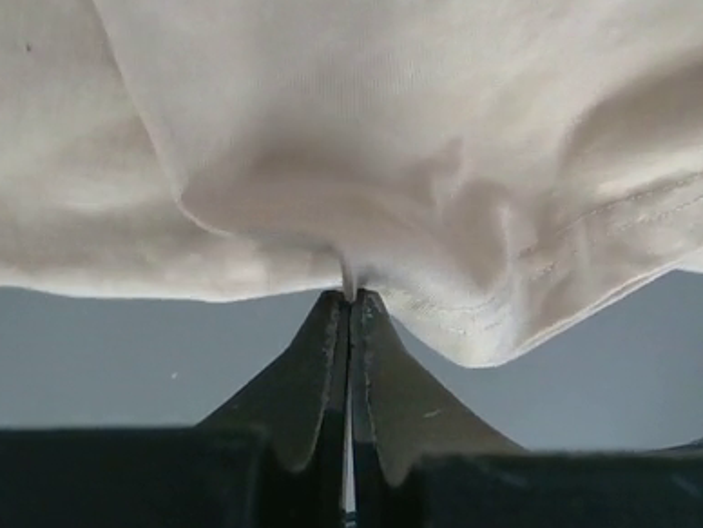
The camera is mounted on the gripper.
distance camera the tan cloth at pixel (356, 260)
about 15.1 cm

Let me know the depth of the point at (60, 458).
about 3.4 cm

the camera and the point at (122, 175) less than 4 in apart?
no

